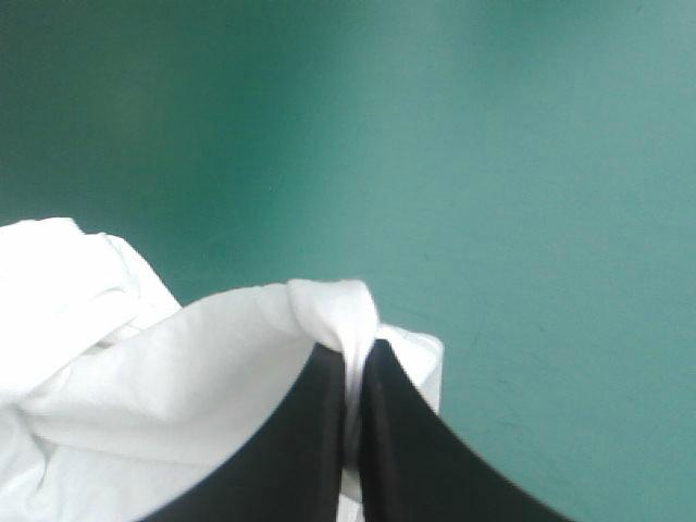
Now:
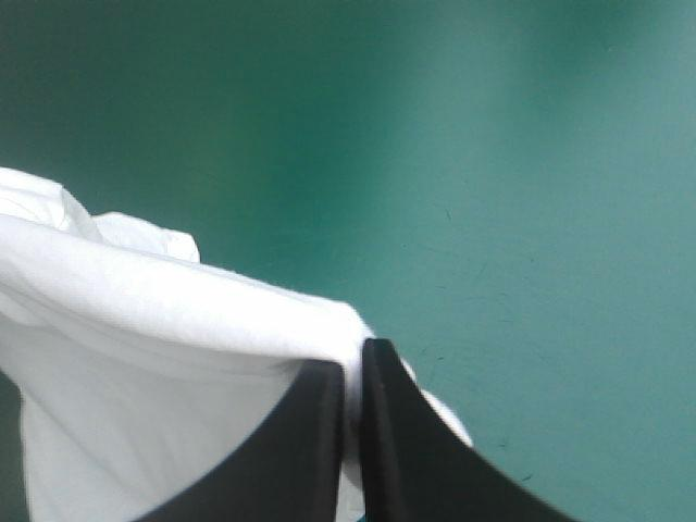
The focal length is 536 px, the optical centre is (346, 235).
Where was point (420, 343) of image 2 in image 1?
hidden
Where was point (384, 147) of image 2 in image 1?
[340, 150]
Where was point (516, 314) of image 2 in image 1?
[518, 414]
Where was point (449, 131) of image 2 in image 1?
[430, 128]
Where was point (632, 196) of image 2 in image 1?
[672, 237]
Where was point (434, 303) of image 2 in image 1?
hidden
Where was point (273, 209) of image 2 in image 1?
[180, 242]
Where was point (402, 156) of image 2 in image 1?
[366, 164]
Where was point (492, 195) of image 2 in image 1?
[487, 229]
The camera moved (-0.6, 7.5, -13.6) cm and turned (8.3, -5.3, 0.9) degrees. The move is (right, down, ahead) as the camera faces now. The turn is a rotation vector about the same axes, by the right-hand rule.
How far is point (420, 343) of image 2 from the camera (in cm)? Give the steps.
Match in image 1: hidden, so can't triangulate
Depth by eye ~ 39.2 cm
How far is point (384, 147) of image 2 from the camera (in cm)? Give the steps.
Match in image 1: (340, 150)
Lens distortion: small
With the camera's turn undone = (340, 150) rotated by (-8.3, 5.3, -0.9) degrees = (389, 228)
Disparity in y = 228 - 147 = 81 px
Pixels from centre = 228 - 235 = -7 px
Depth = (focal length * move down - pixels from centre * move ahead) / disparity = (536 * 7.5 - (-7) * (-13.6)) / 81 = (4020 - 95.2) / 81 = 3924.8 / 81 = 48.5 cm
